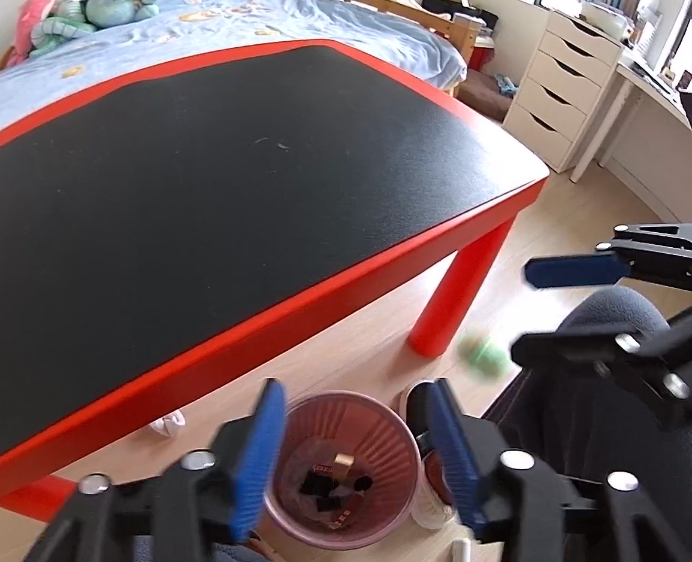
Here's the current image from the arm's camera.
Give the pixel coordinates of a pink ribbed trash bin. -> (x=346, y=473)
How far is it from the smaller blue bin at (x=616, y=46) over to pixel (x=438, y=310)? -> This image doesn't seem to have a smaller blue bin in it.
